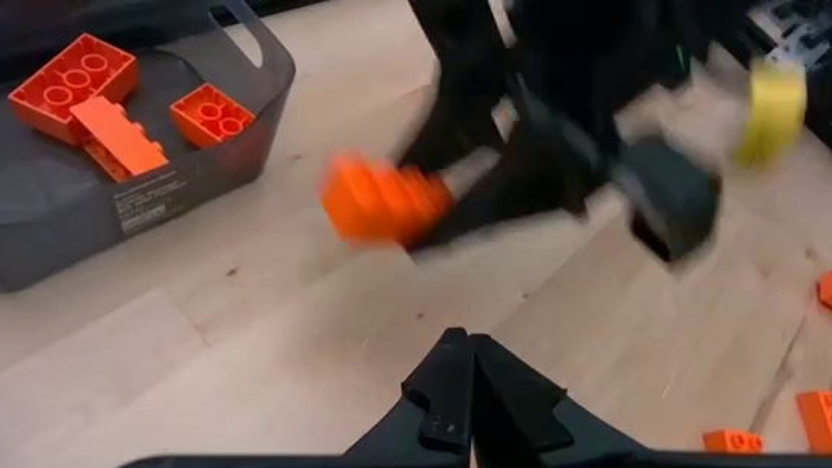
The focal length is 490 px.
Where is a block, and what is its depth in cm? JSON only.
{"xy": [91, 70], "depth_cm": 28.9}
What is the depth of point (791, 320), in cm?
45.1
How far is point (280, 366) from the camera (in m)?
0.279
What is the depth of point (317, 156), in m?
0.350
